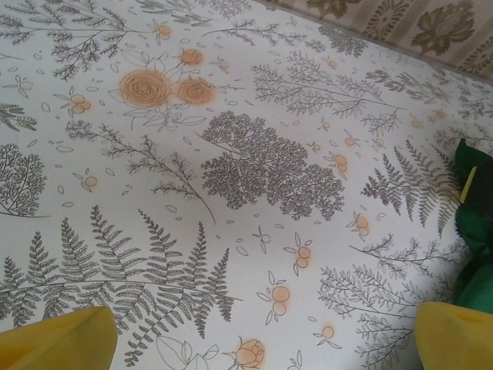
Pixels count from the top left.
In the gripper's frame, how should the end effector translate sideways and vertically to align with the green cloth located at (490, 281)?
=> Right: 176 mm and down: 92 mm
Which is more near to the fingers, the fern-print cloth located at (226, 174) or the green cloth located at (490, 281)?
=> The fern-print cloth
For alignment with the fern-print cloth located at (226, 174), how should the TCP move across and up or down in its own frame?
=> Left: 27 mm and down: 22 mm
